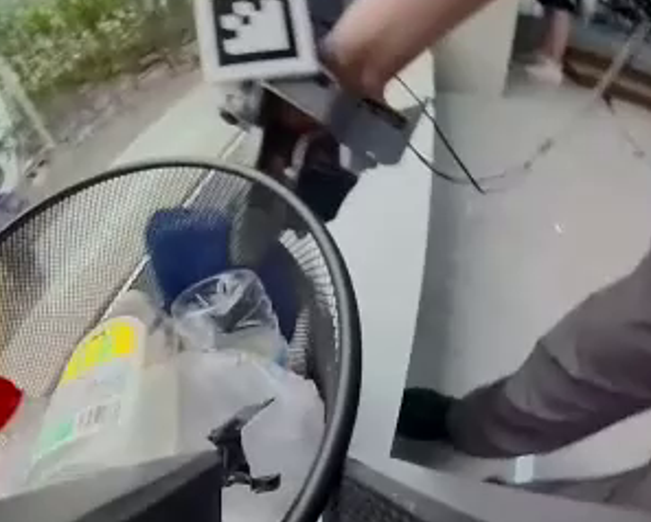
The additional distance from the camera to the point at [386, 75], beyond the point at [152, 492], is 167 mm.
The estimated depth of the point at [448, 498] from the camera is 74 mm.
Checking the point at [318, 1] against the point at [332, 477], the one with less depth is the point at [332, 477].
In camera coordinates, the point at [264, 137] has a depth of 199 mm.
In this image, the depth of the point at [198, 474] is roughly 84 mm.
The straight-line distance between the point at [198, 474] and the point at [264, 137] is 184 mm.
